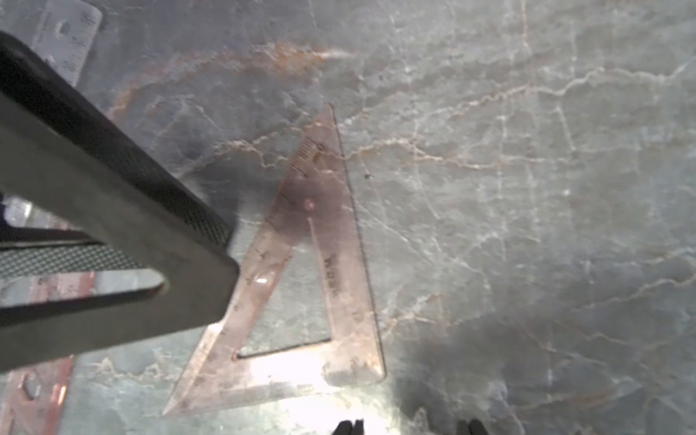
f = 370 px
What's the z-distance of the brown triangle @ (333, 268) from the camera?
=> 12.4 cm
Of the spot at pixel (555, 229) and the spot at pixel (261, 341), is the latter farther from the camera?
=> Yes
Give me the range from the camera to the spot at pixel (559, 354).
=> 9.5 cm
